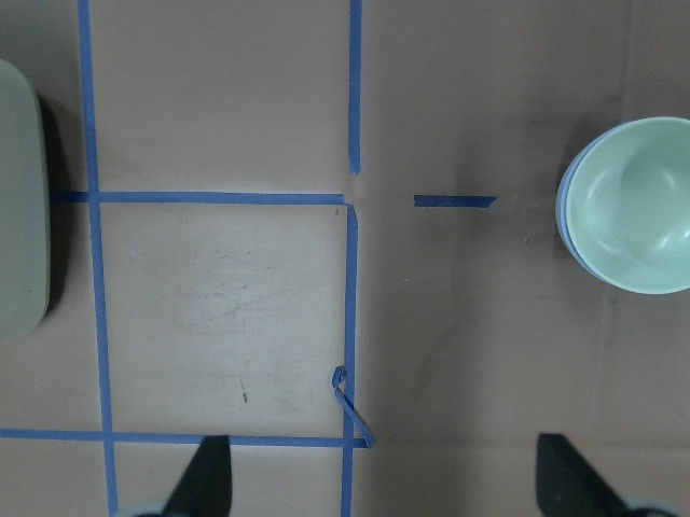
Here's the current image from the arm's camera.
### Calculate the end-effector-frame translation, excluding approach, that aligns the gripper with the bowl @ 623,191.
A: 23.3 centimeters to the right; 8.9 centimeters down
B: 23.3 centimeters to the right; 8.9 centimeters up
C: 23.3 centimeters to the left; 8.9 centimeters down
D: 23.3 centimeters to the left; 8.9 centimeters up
B

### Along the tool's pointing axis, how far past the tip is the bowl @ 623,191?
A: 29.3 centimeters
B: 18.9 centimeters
A

